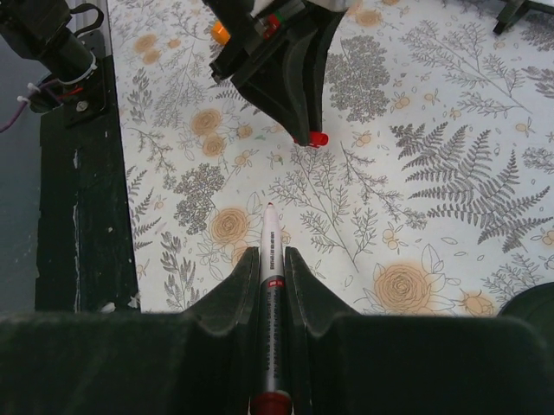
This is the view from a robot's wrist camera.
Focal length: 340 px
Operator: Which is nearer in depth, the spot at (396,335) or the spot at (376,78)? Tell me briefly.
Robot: The spot at (396,335).
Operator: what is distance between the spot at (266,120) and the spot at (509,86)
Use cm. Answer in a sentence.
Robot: That's roughly 24.9 cm.
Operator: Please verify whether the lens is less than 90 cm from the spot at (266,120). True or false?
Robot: True
